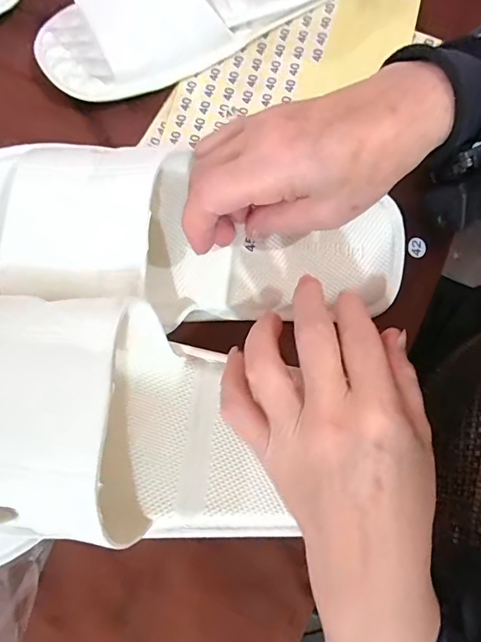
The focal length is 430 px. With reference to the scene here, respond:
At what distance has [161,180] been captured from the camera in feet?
0.931

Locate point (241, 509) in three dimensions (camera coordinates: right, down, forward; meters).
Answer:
(0.002, 0.100, 0.229)

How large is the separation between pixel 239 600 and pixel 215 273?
0.193 m

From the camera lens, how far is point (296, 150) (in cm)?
19.8

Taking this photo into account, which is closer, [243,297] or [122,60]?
[243,297]

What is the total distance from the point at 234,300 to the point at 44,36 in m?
0.250

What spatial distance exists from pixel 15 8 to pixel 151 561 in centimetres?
41.2

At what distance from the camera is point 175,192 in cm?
28.4

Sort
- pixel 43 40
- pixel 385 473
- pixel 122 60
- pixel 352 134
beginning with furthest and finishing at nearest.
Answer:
pixel 43 40 > pixel 122 60 > pixel 352 134 > pixel 385 473

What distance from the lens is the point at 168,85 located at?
0.322 m

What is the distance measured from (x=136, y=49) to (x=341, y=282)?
21.2 cm

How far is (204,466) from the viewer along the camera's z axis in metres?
0.236

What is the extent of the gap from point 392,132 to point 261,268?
109mm

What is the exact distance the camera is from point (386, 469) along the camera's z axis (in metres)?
0.175

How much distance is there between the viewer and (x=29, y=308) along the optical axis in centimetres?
22.3

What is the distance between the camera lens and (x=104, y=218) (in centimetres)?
25.1

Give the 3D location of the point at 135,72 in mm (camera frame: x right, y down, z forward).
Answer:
(-69, -172, 314)

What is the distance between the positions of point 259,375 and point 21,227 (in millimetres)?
166

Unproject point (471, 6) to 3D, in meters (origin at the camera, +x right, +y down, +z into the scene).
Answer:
(0.178, -0.241, 0.313)

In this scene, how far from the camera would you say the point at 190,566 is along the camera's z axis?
25.5 centimetres

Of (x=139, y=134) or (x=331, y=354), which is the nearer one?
(x=331, y=354)

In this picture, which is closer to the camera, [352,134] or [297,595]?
[352,134]

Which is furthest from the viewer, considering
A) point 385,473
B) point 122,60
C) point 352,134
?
point 122,60
